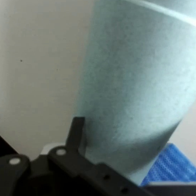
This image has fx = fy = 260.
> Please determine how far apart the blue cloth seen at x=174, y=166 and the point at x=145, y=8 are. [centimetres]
14.3 cm.
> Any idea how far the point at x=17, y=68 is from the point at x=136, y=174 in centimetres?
12.9 cm.
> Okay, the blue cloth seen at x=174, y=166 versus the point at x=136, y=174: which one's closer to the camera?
The point at x=136, y=174.
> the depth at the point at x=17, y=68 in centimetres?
21.8 cm.
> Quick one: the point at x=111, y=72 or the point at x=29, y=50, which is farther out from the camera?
The point at x=29, y=50.
